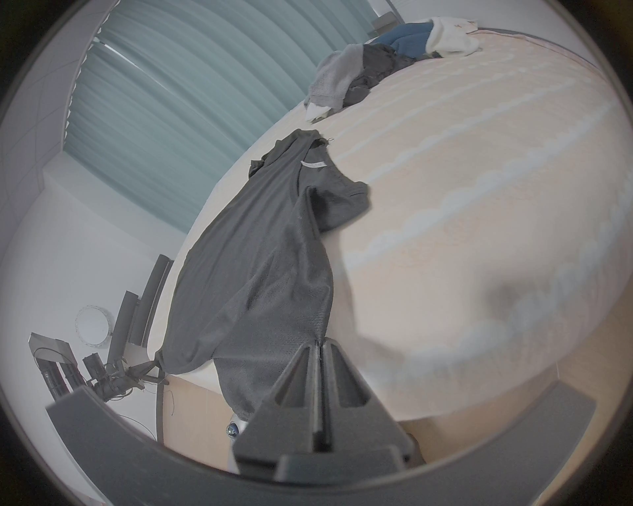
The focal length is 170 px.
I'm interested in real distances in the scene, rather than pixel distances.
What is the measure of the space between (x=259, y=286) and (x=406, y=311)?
0.13 meters

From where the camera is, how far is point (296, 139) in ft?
1.11

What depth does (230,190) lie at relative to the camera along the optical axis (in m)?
0.58

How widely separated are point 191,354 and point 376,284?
0.944 ft

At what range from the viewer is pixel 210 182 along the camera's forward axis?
172.6cm

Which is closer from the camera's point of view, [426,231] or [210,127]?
[426,231]

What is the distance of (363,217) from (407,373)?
111 millimetres

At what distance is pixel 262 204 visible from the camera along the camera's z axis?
10.51 inches

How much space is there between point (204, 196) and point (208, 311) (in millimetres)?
2214

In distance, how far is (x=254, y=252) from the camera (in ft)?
0.68

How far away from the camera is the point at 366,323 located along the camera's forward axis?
9.6cm

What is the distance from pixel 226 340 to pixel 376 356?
0.503 feet

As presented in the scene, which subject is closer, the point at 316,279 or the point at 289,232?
the point at 316,279

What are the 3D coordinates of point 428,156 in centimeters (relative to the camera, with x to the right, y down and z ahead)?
(9.7, -8.3, 11.9)

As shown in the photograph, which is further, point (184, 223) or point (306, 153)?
point (184, 223)

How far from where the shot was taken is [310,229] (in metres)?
0.14

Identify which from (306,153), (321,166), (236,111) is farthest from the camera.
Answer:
(236,111)

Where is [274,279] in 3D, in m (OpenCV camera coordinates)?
(-0.038, 0.024, 0.154)

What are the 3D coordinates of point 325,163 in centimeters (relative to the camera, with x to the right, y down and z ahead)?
(1.3, -11.9, 21.1)

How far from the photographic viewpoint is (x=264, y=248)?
0.20 meters

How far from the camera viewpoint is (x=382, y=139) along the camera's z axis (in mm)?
171

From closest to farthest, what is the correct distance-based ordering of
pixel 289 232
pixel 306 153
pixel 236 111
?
pixel 289 232 → pixel 306 153 → pixel 236 111

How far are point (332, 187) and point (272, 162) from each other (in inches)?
10.38
